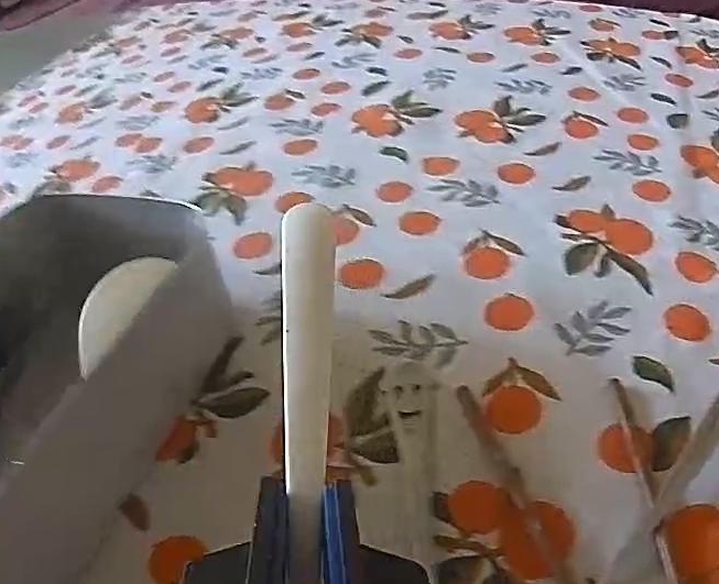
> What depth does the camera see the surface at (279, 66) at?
52.2 centimetres
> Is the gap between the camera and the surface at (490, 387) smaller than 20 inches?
yes
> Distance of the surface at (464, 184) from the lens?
35.3 centimetres
